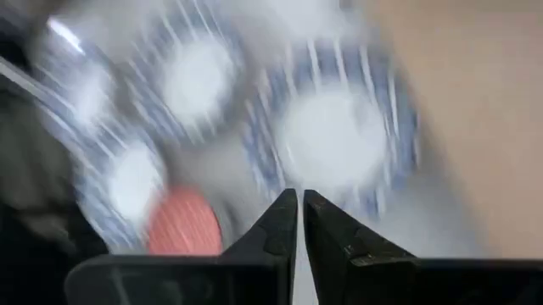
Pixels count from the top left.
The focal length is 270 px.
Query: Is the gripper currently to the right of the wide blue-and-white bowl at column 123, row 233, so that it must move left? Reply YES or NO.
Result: YES.
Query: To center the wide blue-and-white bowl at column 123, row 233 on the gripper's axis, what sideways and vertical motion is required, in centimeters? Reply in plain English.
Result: In the tool frame, pointing the fingers straight at the wide blue-and-white bowl at column 123, row 233 calls for a shift of 22.9 cm to the left and 19.2 cm down.
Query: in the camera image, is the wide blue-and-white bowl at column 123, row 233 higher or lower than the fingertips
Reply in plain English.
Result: The wide blue-and-white bowl at column 123, row 233 is lower in the camera image.
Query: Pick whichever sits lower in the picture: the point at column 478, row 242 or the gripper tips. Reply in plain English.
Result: The point at column 478, row 242 is lower in the picture.
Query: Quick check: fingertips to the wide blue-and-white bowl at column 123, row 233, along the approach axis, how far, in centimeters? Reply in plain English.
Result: The axial distance from the jaws to the wide blue-and-white bowl at column 123, row 233 is 23.3 cm.
